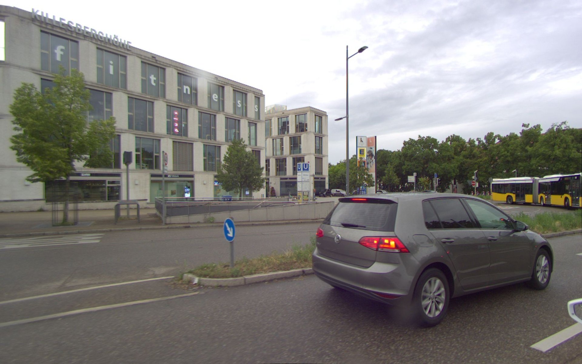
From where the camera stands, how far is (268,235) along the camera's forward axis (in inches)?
421

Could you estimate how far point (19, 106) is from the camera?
11702mm

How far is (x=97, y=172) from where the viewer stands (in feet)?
94.5

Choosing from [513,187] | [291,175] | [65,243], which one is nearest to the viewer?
[65,243]

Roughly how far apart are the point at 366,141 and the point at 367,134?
1091mm

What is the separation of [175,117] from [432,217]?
36.6 metres

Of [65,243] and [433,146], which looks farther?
[433,146]

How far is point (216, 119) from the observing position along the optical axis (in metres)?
39.8

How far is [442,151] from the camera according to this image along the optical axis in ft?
220

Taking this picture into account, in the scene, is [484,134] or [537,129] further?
[484,134]

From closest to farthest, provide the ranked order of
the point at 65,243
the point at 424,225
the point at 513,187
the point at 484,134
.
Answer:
the point at 424,225 → the point at 65,243 → the point at 513,187 → the point at 484,134

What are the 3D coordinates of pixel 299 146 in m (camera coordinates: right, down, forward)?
(1.26, -7.07, 57.43)

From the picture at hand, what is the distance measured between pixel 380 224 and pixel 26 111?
47.6 ft

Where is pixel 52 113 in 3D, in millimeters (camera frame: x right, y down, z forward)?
(-9412, -2659, 11673)

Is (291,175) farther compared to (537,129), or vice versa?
(537,129)

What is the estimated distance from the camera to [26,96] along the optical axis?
39.5 ft

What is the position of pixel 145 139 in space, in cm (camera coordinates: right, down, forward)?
(-1676, -490, 3385)

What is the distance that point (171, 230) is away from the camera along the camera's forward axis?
38.5ft

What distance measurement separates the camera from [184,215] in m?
14.1

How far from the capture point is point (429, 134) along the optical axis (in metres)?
72.0

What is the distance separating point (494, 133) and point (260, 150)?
5059 centimetres

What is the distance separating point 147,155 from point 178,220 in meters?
27.1

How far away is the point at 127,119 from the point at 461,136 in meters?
77.3
